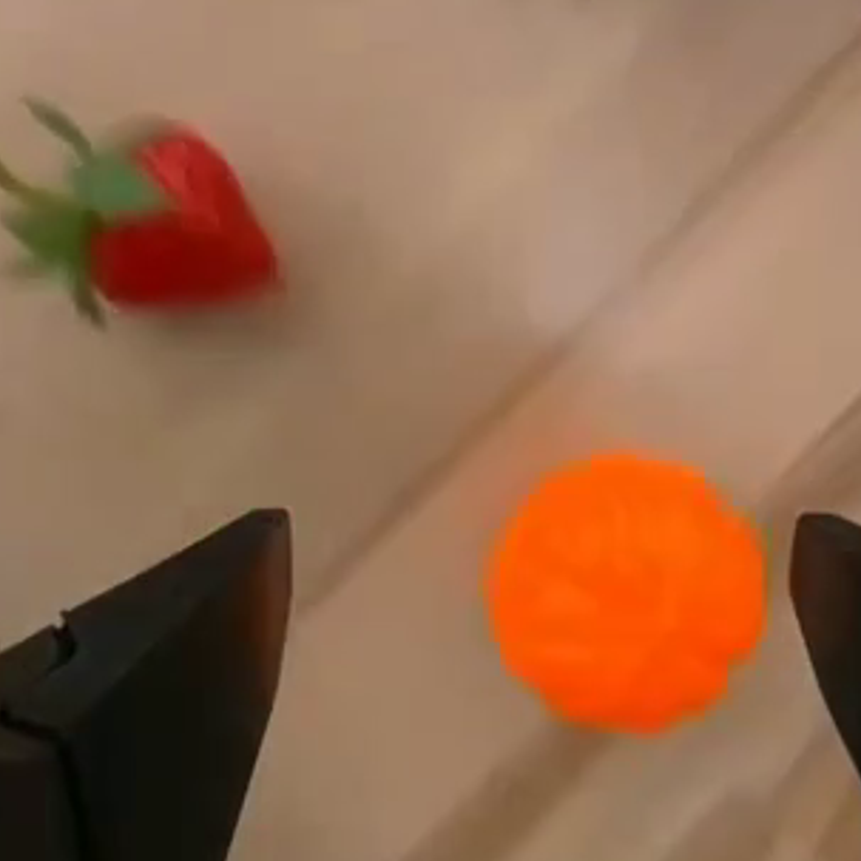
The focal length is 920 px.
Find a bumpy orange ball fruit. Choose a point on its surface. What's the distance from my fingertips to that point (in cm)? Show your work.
Where the fingertips would meet: at (548, 550), depth ≈ 11.0 cm
Bumpy orange ball fruit: at (626, 589), depth ≈ 15.9 cm
Ahead = object depth - fingertip depth = 15.9 - 11.0 = 4.9 cm
Right of the fingertips ≈ 1.8 cm
Down from the fingertips ≈ 1.5 cm
Straight-line distance = √(ahead² + right² + down²) = √(4.9² + 1.8² + 1.5²) = 5.4 cm
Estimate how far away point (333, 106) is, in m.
0.18
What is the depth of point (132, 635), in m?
0.07
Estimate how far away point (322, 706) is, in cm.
19.2
